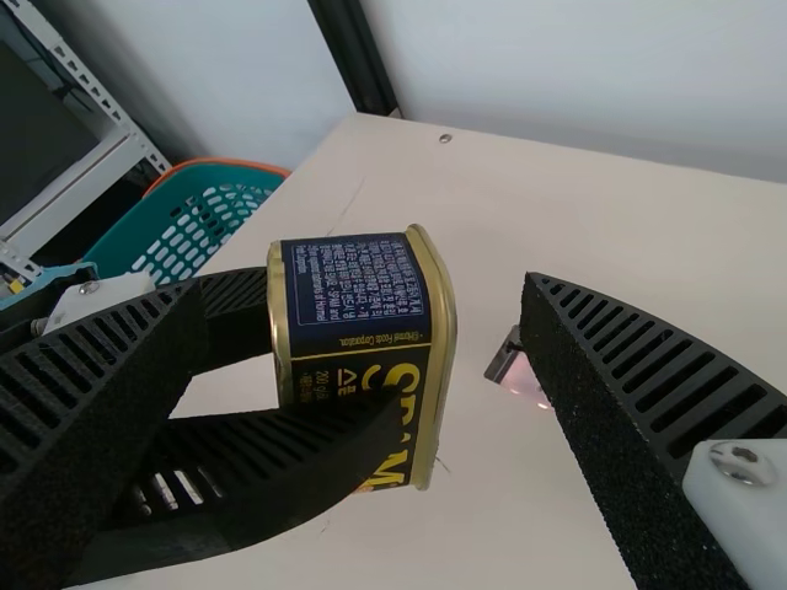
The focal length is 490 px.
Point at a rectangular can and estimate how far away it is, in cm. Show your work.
Position in the image: (362, 307)
Edge pixels: (277, 371), (452, 353)
Size in pixels = sqrt((452 - 277)**2 + (371 - 353)**2) = 176 px
Physical size ~ 4.9 cm
Distance from the camera = focal length * physical size / size in pixels = 490 * 4.9 / 176 = 13.6 cm
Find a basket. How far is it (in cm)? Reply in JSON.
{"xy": [203, 199], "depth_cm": 83.7}
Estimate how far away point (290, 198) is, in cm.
58.4
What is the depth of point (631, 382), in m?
0.081
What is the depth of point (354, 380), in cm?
13.7
